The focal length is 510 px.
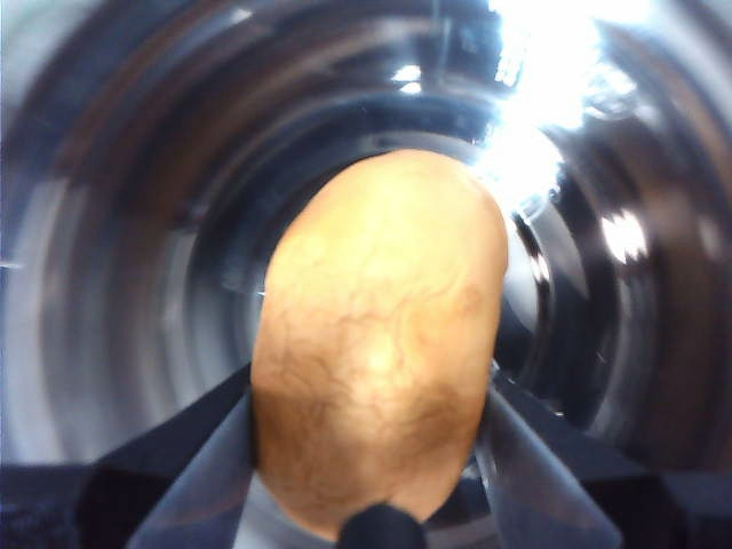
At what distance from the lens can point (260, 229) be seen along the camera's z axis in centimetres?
21.6

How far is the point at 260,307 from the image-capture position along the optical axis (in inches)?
8.59

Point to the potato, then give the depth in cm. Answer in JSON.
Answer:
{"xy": [378, 342], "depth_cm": 9.8}

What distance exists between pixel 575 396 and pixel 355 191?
134 mm

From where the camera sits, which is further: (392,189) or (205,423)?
(392,189)

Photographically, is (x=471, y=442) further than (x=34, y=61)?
No

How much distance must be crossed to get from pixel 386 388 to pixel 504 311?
12.8 centimetres

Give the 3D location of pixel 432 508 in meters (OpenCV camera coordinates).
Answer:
(0.008, 0.035, 0.076)

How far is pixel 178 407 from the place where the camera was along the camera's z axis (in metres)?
0.20

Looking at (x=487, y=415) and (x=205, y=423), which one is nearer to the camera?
(x=205, y=423)

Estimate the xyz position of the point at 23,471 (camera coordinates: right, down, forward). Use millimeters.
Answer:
(-40, 23, 59)

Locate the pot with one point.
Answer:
(116, 230)

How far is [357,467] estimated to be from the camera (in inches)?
3.82

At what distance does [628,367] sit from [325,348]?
137 millimetres

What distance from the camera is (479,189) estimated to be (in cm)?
13.2

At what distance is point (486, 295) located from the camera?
0.11 metres

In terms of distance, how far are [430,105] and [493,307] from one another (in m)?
0.12

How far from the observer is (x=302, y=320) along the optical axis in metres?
0.10

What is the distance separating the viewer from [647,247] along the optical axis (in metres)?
0.18
